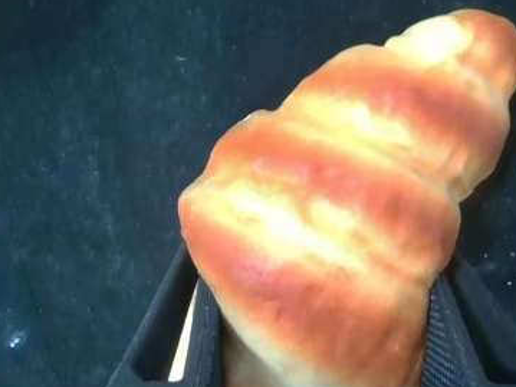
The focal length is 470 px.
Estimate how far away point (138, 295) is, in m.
0.144
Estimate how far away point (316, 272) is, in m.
0.089
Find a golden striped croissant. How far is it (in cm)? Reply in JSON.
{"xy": [319, 203], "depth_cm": 9.0}
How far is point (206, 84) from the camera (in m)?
0.122
